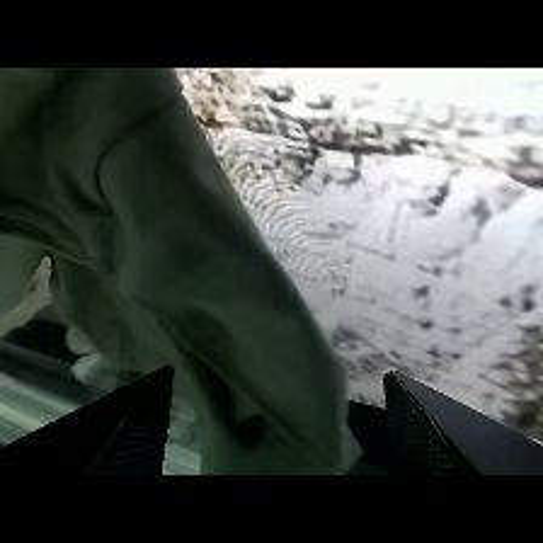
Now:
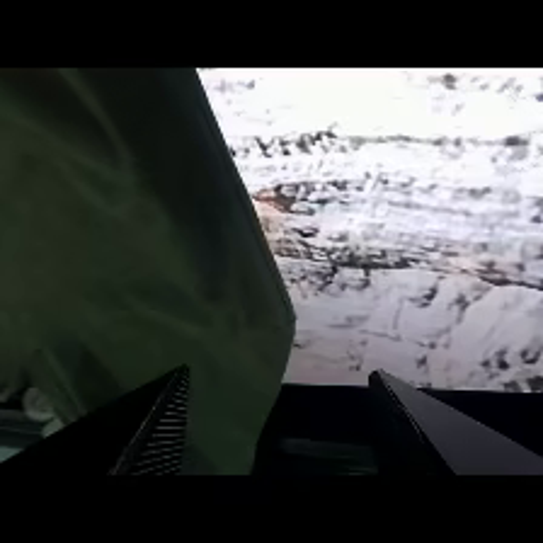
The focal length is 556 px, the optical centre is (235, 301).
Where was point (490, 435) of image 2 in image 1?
on the gripper
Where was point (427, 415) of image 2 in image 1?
on the gripper
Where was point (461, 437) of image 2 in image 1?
on the gripper
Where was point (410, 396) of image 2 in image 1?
on the gripper
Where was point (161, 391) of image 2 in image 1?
on the gripper
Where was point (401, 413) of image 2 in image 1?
on the gripper
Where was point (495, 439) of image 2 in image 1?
on the gripper
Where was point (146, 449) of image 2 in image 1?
on the gripper
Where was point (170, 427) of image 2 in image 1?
on the gripper
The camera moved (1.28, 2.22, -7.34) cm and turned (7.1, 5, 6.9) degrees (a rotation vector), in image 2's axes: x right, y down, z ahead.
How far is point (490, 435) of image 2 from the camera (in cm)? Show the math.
Same point in image 1: it moves with the camera, so can't triangulate
Depth by eye ≈ 11.5 cm
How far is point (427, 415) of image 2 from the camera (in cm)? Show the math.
Same point in image 1: it moves with the camera, so can't triangulate
Depth by eye ≈ 12.6 cm
